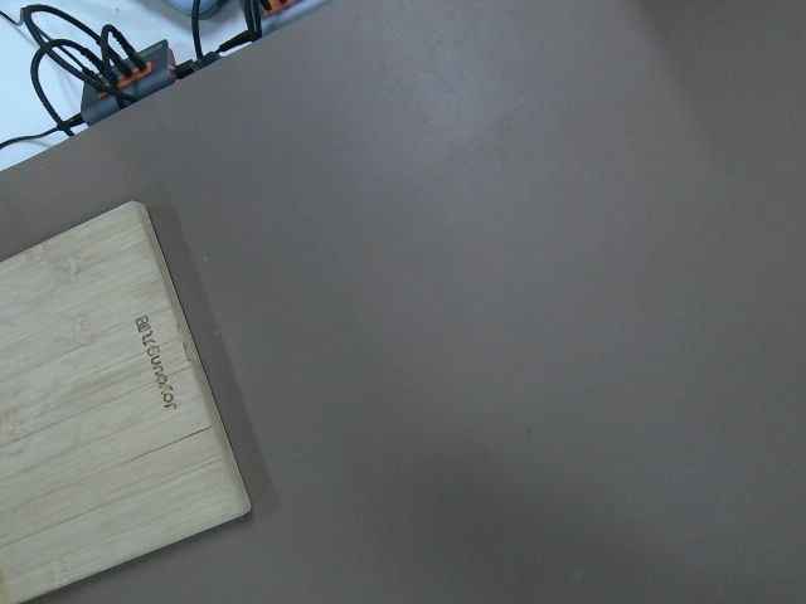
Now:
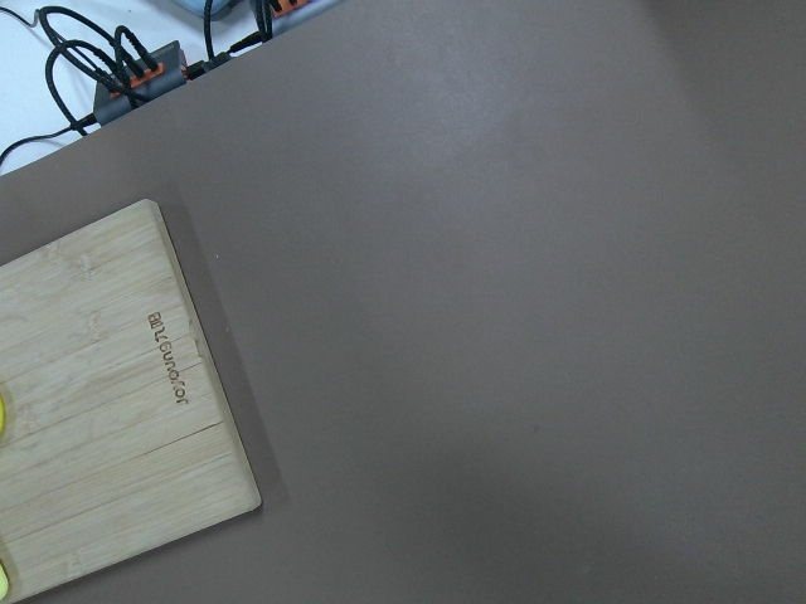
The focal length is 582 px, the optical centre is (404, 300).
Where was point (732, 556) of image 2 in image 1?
[725, 560]
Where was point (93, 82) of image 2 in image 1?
[80, 82]
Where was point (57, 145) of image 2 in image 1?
[44, 145]
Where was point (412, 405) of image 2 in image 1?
[403, 409]
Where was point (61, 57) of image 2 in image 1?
[46, 56]
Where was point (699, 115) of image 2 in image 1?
[692, 115]
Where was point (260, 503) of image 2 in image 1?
[249, 509]
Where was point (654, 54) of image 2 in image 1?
[646, 54]
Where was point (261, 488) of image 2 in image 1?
[251, 494]
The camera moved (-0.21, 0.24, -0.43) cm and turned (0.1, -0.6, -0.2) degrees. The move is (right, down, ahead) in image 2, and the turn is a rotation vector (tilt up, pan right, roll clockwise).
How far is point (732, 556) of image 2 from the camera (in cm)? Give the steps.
Same point in image 1: (725, 560)
Lens distortion: small
Corrected for the turn = (725, 560) rotated by (-0.1, 0.6, 0.2) degrees = (732, 564)
Shift in y = 564 − 556 = 8 px, too small to triangulate
Depth ≈ 36.7 cm
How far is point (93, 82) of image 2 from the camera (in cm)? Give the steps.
Same point in image 1: (80, 82)
Lens distortion: small
Corrected for the turn = (80, 82) rotated by (-0.1, 0.6, 0.2) degrees = (89, 83)
Shift in x = 89 − 93 = -4 px, too small to triangulate
Depth ≈ 57.4 cm
